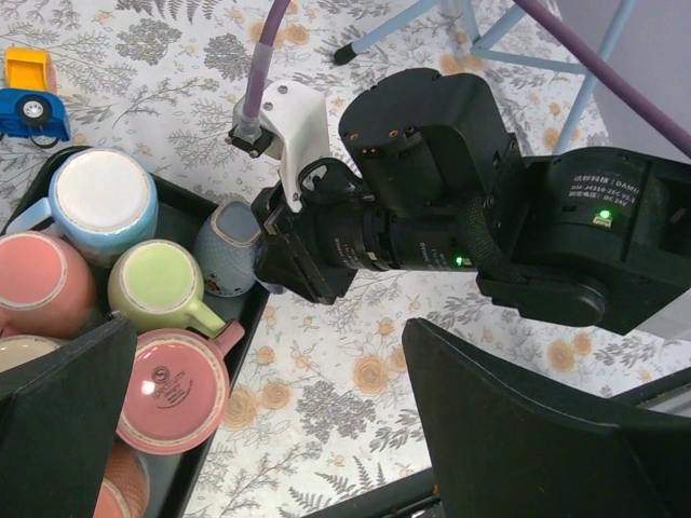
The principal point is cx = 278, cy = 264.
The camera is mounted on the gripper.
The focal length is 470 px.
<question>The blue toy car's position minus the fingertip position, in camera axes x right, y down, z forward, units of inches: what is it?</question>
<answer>(-8.6, -5.8, 9.8)</answer>
